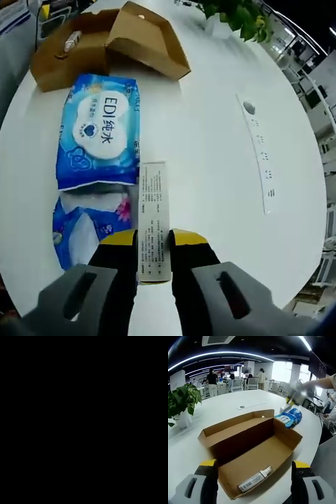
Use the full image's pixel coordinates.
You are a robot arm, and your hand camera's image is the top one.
Tell me if the slim white carton at <153, 217> is wider than 4.1 cm.

no

If I'm looking through this camera, how far away is the slim white carton at <153, 217>? A rough figure will do.

approximately 12 cm

